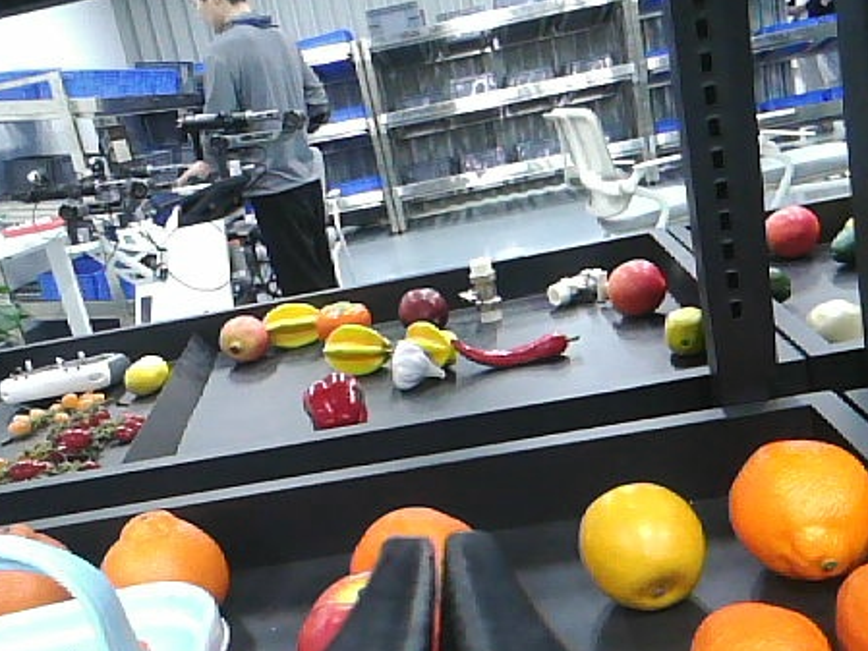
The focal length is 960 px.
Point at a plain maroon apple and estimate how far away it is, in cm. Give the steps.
Location: (635, 284)
Endpoints: (607, 287), (665, 287)
Apparent size = 665 − 607 = 58 px
True size ≈ 7.8 cm
Depth = focal length × true size / apparent size = 960 × 7.8 / 58 = 129.1 cm
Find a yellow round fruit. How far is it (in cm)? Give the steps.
Location: (642, 536)
Endpoints: (578, 546), (706, 546)
Apparent size = 706 − 578 = 128 px
True size ≈ 8.5 cm
Depth = focal length × true size / apparent size = 960 × 8.5 / 128 = 63.8 cm
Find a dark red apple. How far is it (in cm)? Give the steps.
Location: (424, 304)
Endpoints: (399, 308), (447, 308)
Apparent size = 447 − 399 = 48 px
True size ≈ 7.5 cm
Depth = focal length × true size / apparent size = 960 × 7.5 / 48 = 150.0 cm
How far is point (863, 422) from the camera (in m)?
0.733
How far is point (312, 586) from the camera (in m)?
0.804
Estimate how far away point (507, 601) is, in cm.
9.8
